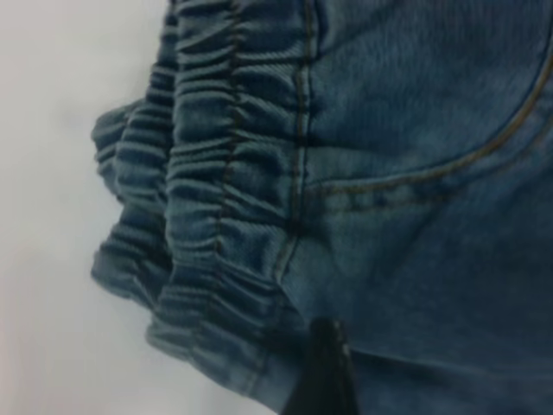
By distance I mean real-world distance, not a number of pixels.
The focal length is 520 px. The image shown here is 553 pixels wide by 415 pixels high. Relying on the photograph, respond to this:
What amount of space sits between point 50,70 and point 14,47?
0.071ft

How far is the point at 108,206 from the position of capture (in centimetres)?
24.5

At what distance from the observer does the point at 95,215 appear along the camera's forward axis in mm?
249

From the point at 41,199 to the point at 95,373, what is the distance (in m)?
0.095

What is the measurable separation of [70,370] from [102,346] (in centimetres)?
2.9

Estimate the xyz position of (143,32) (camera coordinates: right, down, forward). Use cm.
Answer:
(-5.2, -7.4, 21.7)

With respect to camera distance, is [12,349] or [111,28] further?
[12,349]

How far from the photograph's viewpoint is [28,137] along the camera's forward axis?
0.250 metres

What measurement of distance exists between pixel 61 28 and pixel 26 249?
11.1 cm

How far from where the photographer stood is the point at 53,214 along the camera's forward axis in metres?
0.257

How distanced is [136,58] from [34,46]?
5.3 centimetres

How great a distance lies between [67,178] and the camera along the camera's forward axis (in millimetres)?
248

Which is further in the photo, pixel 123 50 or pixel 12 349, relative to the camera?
pixel 12 349

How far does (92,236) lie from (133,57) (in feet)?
0.286

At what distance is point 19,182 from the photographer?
25.8 centimetres

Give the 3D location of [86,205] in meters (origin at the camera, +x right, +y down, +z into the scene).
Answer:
(-0.087, -0.003, 0.249)

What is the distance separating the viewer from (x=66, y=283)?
266 mm

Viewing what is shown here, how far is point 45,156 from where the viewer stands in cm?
24.9

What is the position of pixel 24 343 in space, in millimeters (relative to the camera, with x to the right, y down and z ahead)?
(-134, 72, 288)

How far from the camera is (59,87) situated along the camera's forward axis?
0.778 feet
